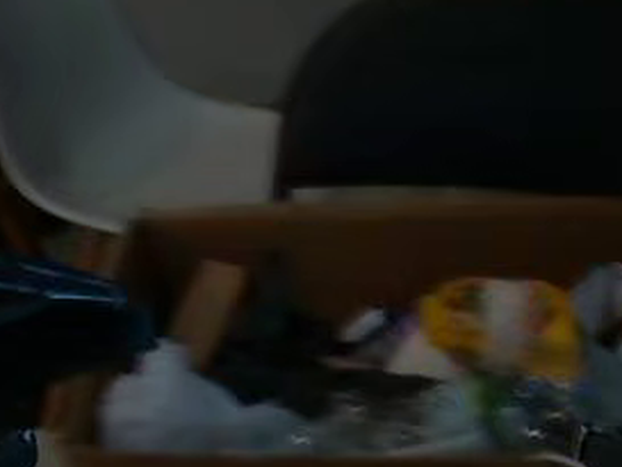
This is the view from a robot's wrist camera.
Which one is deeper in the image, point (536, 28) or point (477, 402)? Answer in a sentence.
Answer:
From the camera's viewpoint, the farther of point (477, 402) and point (536, 28) is point (536, 28).
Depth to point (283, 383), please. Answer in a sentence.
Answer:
Point (283, 383) lies at roughly 557 mm from the camera.
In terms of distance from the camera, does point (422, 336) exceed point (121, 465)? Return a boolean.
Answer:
True
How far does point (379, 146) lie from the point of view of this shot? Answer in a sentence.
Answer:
In camera coordinates, point (379, 146) has a depth of 808 mm.
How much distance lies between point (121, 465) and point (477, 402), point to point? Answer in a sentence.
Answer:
The 3D distance between point (121, 465) and point (477, 402) comes to 193 mm.
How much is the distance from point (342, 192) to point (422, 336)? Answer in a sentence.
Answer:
The vector from point (342, 192) to point (422, 336) has a length of 263 mm.
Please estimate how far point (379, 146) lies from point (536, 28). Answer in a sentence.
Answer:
Measured point to point, point (379, 146) and point (536, 28) are 156 mm apart.
